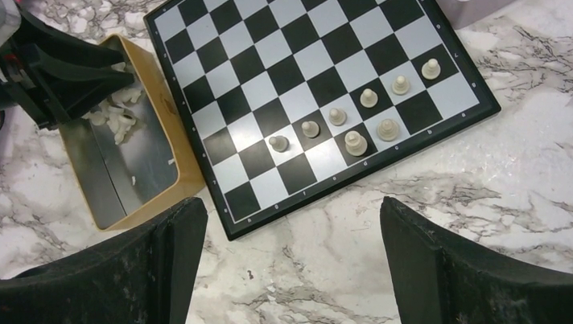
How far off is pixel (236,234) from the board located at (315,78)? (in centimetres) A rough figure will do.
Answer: 17
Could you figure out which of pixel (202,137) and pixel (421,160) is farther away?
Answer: pixel (202,137)
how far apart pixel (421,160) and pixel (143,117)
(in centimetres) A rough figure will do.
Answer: 31
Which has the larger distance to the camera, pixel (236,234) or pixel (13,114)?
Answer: pixel (13,114)
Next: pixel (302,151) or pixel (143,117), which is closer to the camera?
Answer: pixel (302,151)
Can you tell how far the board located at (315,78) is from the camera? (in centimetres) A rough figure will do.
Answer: 34
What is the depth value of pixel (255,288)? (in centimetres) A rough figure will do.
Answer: 36
